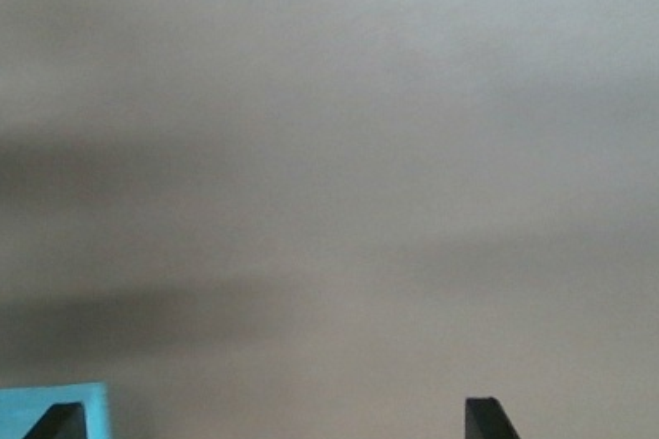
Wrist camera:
1. What is the full left/right, up/down, forward/back move of the jaws toward the light blue block @ [4, 416]?
[1] left by 14 cm / up by 8 cm / forward by 14 cm
[2] right by 14 cm / down by 8 cm / forward by 14 cm
[3] left by 14 cm / down by 8 cm / forward by 14 cm
[4] right by 14 cm / up by 8 cm / forward by 14 cm
[3] left by 14 cm / down by 8 cm / forward by 14 cm
